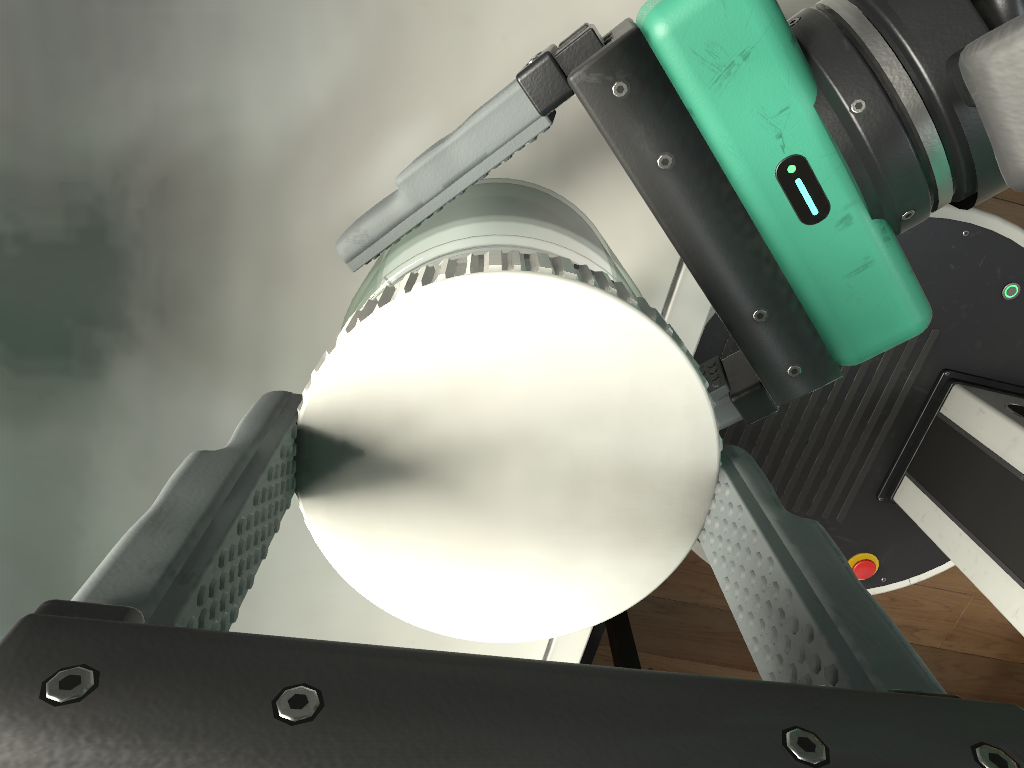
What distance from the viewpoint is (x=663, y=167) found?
0.574 ft

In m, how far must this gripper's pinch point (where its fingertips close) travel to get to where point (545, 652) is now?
0.235

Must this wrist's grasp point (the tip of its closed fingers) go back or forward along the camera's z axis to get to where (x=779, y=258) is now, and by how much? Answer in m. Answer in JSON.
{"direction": "forward", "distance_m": 0.020}

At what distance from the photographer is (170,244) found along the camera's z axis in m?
0.267

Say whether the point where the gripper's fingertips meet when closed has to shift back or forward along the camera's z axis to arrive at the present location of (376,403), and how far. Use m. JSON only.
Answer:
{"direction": "back", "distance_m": 0.021}

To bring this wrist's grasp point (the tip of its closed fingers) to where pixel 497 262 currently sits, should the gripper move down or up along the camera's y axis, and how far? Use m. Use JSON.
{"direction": "up", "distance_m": 0.041}

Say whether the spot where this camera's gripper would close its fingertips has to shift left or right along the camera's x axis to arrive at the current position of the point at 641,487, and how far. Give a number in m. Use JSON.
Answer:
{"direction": "right", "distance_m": 0.030}

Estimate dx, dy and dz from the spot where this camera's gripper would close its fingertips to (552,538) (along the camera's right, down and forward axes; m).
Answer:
(0.010, 0.018, -0.006)

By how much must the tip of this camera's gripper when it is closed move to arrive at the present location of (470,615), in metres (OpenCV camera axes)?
(-0.009, 0.038, 0.002)

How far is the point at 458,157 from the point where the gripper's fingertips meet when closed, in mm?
85

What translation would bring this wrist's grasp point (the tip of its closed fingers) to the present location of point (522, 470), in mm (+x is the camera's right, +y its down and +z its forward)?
(4, 2, -14)

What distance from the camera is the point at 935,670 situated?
1454 mm

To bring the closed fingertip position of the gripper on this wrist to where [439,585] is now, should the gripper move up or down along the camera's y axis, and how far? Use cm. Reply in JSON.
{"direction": "down", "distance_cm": 3.0}

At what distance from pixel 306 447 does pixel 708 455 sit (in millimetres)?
85

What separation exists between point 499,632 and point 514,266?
0.293ft

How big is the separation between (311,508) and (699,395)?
0.284ft

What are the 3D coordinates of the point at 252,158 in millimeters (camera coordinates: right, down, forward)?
(-95, -82, 255)

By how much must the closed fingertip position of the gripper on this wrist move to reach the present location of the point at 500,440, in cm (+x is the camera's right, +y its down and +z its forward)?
(-0.1, -0.5, -1.7)

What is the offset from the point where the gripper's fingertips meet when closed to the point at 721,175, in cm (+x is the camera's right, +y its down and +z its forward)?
(5.4, -6.9, 1.1)

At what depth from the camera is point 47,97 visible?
0.805 feet
